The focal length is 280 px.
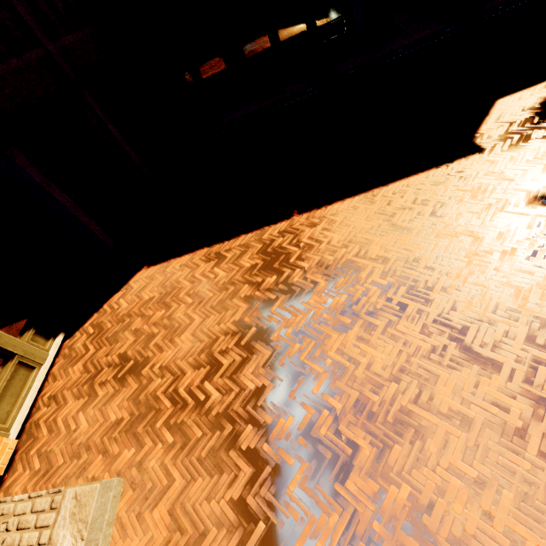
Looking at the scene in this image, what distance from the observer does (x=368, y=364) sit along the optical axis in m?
3.83

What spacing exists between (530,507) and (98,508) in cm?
485

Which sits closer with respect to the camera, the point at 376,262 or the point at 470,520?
the point at 470,520

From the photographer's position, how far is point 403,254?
471cm

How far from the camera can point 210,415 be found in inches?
164

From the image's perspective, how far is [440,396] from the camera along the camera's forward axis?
3313 millimetres

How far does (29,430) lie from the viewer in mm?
5204

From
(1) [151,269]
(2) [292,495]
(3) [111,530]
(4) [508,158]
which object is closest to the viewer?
(2) [292,495]

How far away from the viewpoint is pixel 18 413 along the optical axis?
525 cm

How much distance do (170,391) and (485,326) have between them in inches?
184

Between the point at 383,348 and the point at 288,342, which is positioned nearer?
the point at 383,348

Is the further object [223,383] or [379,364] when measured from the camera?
[223,383]

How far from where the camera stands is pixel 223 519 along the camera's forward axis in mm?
3333

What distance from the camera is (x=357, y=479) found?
312 centimetres

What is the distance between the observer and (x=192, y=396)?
4.47 metres

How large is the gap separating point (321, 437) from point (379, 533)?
0.98 m

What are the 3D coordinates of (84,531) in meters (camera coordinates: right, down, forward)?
(-2.39, 3.28, 3.65)

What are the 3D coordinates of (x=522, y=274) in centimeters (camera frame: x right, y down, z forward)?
(341, 2, 384)

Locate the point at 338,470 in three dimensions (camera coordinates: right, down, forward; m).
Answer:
(0.74, 2.24, 3.23)

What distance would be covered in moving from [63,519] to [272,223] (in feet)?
19.3

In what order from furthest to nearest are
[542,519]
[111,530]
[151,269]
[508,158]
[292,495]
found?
[151,269] > [508,158] > [111,530] > [292,495] > [542,519]

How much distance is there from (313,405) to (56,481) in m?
4.15

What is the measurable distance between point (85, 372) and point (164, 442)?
2.62 metres
